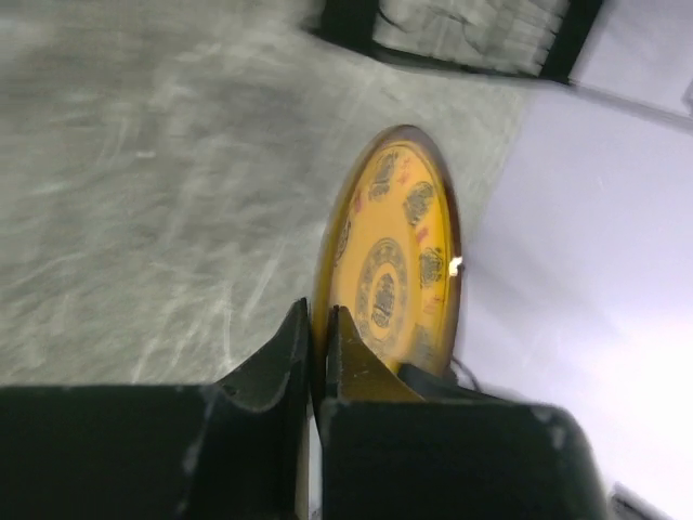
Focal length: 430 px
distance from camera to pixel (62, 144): 19.6 centimetres
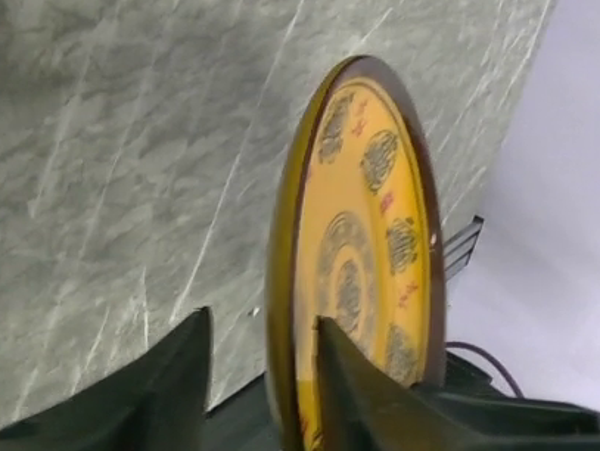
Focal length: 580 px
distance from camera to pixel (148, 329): 30.3 centimetres
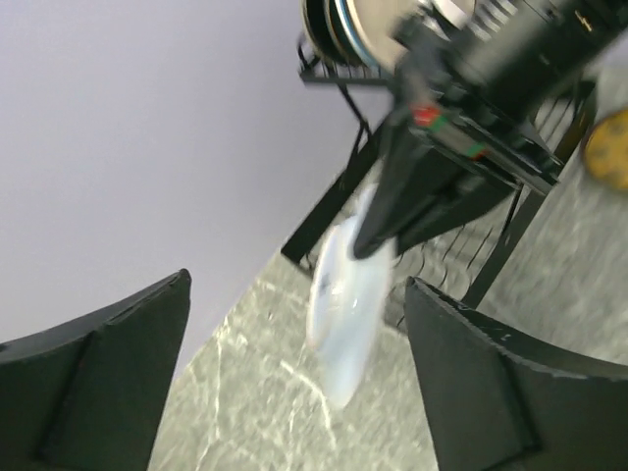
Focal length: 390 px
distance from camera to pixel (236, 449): 53.8 centimetres
